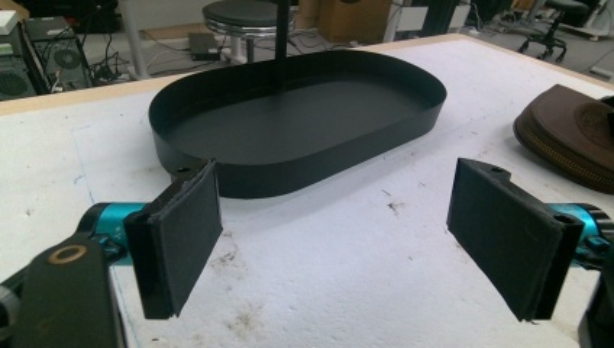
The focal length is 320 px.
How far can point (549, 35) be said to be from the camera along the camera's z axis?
2.948 meters

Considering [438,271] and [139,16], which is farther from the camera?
[139,16]

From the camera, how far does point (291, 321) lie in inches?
6.12

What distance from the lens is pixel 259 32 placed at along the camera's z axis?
0.994 m

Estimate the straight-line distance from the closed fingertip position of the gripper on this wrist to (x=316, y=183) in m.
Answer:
0.124

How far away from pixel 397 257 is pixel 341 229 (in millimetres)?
39

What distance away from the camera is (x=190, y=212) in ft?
0.277

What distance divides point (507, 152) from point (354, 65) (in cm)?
19.8

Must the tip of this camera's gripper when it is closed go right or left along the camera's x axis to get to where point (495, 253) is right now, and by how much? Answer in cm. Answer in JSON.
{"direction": "right", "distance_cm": 4.1}

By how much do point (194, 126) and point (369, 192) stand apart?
0.161m

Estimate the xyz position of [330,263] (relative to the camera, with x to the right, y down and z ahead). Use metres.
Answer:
(0.014, 0.052, 0.184)

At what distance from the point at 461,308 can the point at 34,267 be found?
184 mm

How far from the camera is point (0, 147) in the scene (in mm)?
233

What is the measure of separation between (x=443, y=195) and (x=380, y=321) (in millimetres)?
124

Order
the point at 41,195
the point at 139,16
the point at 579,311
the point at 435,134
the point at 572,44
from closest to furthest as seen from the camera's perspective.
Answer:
the point at 579,311 < the point at 41,195 < the point at 435,134 < the point at 139,16 < the point at 572,44

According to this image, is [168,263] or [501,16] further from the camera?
[501,16]

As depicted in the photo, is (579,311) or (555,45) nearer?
(579,311)

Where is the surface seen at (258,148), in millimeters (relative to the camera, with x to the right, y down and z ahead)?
(-41, -21, 264)

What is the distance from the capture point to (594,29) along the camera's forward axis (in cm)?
357.5

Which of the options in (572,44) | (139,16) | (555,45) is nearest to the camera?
(139,16)

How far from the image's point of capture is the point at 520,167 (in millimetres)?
287

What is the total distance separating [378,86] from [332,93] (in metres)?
0.068

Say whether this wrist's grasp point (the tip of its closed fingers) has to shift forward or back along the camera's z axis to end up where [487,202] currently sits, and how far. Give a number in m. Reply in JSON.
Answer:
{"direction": "back", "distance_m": 0.027}

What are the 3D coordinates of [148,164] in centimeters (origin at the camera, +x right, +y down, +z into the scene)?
(-11.9, -0.7, 23.4)

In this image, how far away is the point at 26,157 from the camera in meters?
0.227

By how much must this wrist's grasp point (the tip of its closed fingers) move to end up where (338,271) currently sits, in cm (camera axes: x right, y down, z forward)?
(0.8, 4.8, 6.7)

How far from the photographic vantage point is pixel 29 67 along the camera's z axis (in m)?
1.086
